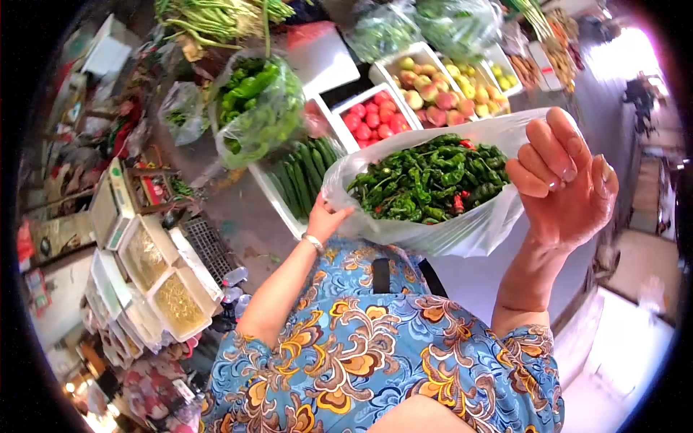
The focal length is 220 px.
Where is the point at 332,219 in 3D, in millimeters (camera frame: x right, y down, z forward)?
(-47, 5, 451)

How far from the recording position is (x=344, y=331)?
206 millimetres

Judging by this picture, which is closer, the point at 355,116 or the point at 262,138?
the point at 262,138

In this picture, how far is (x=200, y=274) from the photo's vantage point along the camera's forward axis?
820 millimetres

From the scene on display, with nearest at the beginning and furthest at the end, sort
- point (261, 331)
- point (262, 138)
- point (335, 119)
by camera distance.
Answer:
1. point (261, 331)
2. point (262, 138)
3. point (335, 119)

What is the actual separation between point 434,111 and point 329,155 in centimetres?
48.8

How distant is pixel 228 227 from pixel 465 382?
1.41 meters

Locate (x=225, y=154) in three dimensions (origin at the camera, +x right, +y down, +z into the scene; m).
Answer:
(-0.449, -0.216, 0.652)

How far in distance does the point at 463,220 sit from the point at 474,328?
5.56 inches

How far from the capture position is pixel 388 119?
880 millimetres

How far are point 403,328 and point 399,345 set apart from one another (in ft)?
0.09

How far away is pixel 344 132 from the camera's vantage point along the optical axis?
2.805ft

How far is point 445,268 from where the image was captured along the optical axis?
3.865ft

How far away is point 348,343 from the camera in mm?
190

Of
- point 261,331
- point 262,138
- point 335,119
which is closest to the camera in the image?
point 261,331

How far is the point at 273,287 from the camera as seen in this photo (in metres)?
0.37

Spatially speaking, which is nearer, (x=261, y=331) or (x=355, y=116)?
(x=261, y=331)

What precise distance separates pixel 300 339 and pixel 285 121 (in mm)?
703

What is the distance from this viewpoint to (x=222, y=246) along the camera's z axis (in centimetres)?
119.1

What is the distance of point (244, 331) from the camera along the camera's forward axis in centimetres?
29.9

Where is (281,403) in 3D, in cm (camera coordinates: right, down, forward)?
(-6.3, 15.9, 13.1)

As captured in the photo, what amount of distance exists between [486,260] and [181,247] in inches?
65.81
